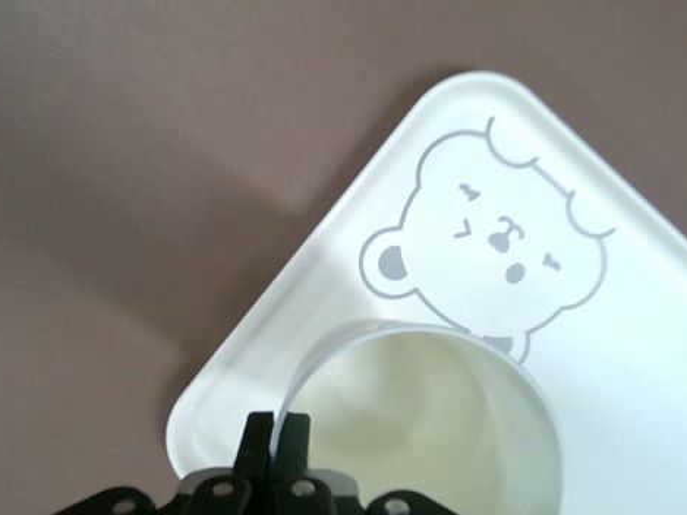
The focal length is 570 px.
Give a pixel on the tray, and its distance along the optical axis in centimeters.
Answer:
(659, 378), 27.7 centimeters

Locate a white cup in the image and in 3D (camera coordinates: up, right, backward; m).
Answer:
[453,435], at (-0.066, 0.041, -0.214)

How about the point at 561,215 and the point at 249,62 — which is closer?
the point at 249,62

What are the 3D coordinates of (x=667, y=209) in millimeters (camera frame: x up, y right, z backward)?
(22, 147, -265)

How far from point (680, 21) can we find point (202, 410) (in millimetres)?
266

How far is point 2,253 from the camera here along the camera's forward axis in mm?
227

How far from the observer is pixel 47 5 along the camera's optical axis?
0.700 ft

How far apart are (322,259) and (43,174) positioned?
0.120m

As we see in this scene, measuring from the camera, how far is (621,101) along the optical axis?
25.3 centimetres

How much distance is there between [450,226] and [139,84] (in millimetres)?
142

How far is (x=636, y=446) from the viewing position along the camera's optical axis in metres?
0.282

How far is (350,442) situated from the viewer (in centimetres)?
22.4

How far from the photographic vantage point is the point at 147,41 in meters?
0.221

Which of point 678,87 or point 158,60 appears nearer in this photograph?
point 158,60

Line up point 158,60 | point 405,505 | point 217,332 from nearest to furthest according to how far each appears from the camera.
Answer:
1. point 405,505
2. point 158,60
3. point 217,332

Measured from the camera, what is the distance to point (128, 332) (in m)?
0.240

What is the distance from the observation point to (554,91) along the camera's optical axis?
0.813 feet

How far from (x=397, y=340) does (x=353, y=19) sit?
0.131 m

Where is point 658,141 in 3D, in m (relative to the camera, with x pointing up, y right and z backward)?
(0.052, 0.140, -0.259)
